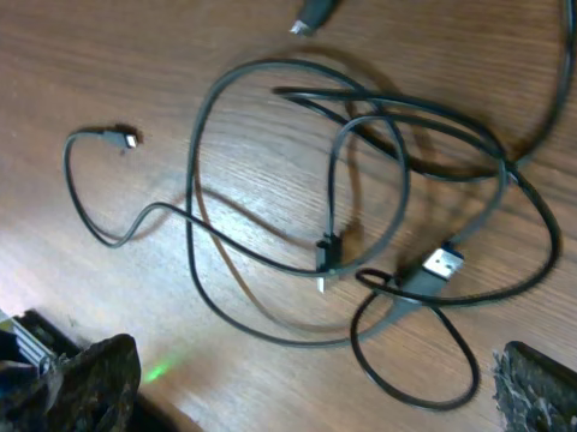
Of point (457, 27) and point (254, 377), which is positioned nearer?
point (457, 27)

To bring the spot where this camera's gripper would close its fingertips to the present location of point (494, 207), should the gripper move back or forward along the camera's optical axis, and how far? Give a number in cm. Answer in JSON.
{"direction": "forward", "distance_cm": 5.3}

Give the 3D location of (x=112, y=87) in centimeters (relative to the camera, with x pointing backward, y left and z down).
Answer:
(-27.5, 11.9, -8.8)

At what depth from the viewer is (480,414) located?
0.186m

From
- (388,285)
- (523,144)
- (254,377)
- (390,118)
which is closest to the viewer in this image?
(523,144)

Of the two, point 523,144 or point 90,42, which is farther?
point 90,42

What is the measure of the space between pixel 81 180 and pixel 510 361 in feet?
1.139

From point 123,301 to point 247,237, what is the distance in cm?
19.0

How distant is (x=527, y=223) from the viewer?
146 mm

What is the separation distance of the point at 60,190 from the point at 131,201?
0.108m

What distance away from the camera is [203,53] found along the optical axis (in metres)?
0.217

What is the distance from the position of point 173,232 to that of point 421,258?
0.181 m

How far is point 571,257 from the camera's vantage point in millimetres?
140

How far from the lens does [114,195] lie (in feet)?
1.045

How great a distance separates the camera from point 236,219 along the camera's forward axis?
0.244m

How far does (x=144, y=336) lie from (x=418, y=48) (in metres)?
0.334

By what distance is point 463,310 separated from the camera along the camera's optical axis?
173mm

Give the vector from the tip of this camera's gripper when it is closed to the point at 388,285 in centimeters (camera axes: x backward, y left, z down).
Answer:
(-9.2, -4.1, -0.1)

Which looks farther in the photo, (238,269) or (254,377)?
(254,377)

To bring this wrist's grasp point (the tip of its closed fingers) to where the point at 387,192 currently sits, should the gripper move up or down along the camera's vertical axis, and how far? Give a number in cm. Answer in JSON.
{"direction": "up", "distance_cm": 4.6}

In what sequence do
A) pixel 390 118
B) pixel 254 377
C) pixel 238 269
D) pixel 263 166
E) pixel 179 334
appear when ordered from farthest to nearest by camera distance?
pixel 179 334 > pixel 254 377 > pixel 238 269 > pixel 263 166 > pixel 390 118

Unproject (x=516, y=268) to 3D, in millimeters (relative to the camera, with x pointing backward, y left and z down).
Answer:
(-153, -94, 22)

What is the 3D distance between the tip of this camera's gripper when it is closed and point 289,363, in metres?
0.177

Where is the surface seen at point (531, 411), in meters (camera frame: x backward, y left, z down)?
(-0.077, -0.051, 0.041)

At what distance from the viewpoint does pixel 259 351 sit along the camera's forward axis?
275mm

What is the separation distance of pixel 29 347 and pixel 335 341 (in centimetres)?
46.0

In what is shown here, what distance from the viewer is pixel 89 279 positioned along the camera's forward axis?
0.395 metres
